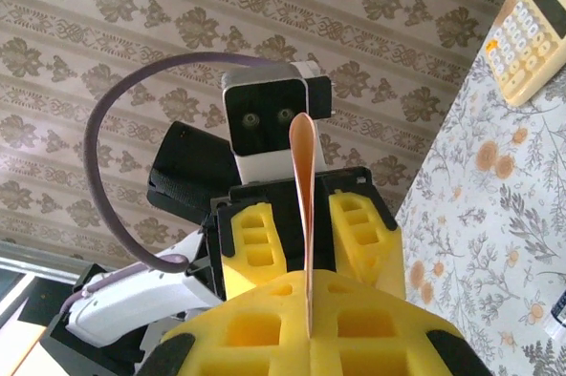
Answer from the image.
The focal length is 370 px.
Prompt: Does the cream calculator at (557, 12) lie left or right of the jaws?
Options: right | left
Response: right

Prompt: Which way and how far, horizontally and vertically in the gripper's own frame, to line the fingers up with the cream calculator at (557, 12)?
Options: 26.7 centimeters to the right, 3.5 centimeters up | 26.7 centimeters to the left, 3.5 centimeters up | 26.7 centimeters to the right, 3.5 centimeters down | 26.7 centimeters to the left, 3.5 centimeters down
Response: 26.7 centimeters to the right, 3.5 centimeters up

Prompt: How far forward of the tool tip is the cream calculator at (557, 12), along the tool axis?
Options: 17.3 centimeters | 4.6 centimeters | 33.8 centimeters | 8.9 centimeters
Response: 33.8 centimeters

